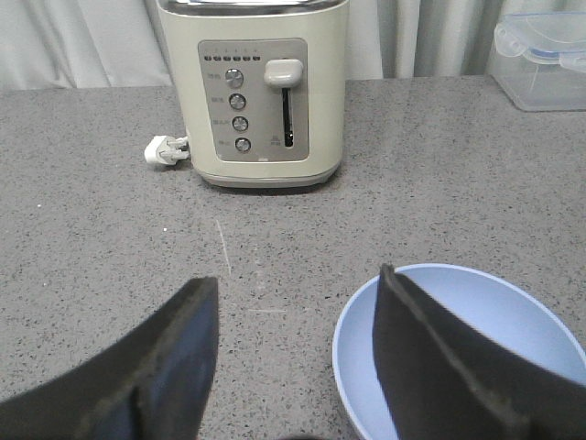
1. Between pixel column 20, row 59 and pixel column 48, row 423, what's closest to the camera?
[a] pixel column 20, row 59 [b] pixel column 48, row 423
b
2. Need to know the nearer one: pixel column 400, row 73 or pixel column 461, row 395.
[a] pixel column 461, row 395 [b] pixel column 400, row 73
a
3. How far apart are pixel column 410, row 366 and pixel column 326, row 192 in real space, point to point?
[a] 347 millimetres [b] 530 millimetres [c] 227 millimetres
a
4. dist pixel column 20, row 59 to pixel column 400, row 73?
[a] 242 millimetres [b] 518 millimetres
b
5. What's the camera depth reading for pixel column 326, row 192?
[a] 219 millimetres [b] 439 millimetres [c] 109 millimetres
b
